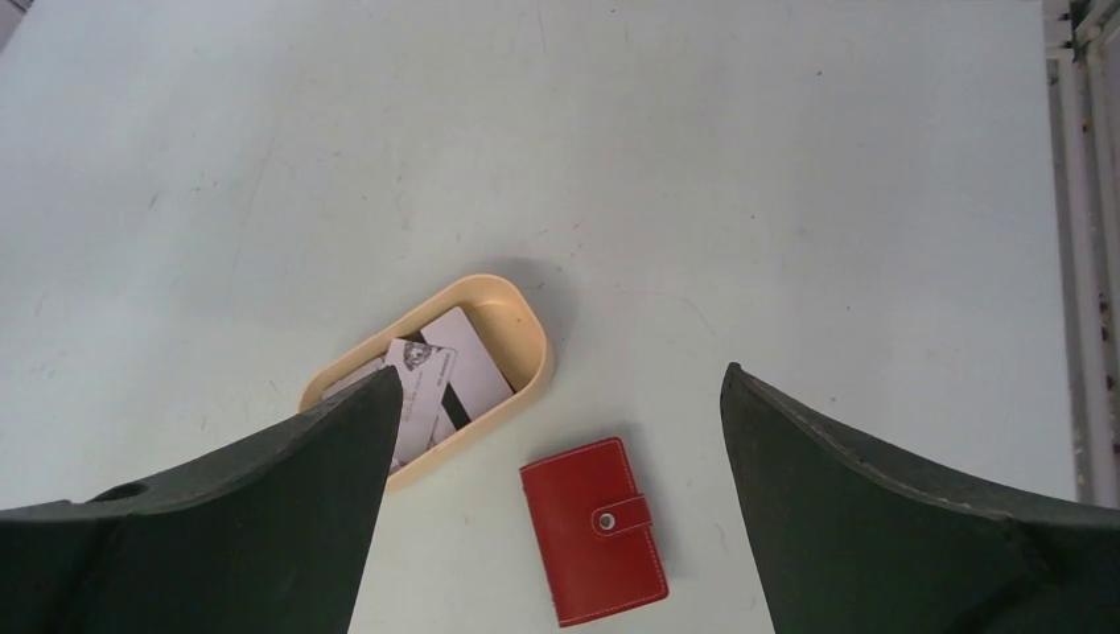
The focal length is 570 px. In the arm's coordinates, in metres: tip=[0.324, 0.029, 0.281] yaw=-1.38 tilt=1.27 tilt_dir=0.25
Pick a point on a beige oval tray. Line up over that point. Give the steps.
Beige oval tray: pixel (488, 296)
Where the gripper would land: (629, 477)
Offset right in the image ≈ -0.104 m
Offset up in the image ≈ 0.137 m
Image right, in the arm's axes = (cos(yaw), sin(yaw)) = (cos(-1.38), sin(-1.38)) = (0.190, -0.982)
Image up, in the arm's axes = (-sin(yaw), cos(yaw)) = (0.982, 0.190)
Move = offset right · image right + offset up · image up = -0.104 · (0.190, -0.982) + 0.137 · (0.982, 0.190) = (0.115, 0.128) m
Goal = tip + move = (0.324, 0.029) + (0.115, 0.128) = (0.439, 0.157) m
Length of the move = √(0.115² + 0.128²) = 0.172 m
Lined up to begin with (within 0.02 m)? 0.172 ≥ 0.02, so no
